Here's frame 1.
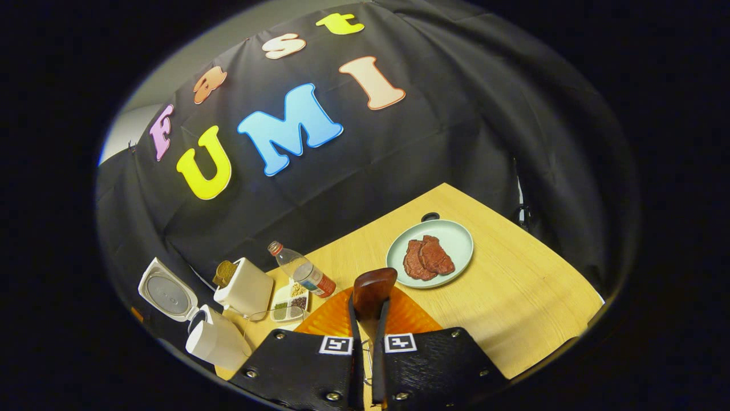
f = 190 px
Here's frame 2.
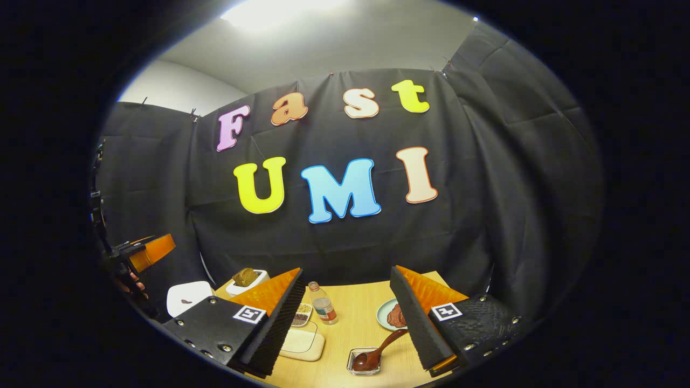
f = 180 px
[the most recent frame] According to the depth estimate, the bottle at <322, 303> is forty-four centimetres from the camera.
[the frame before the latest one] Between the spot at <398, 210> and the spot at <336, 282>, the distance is thirty-three centimetres.
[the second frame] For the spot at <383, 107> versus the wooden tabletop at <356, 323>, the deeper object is the spot at <383, 107>.
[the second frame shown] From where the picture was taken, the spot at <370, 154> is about eighty-three centimetres away.
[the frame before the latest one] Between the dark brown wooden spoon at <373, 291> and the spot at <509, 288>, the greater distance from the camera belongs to the spot at <509, 288>.
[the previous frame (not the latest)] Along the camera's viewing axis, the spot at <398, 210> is sixty-two centimetres out.
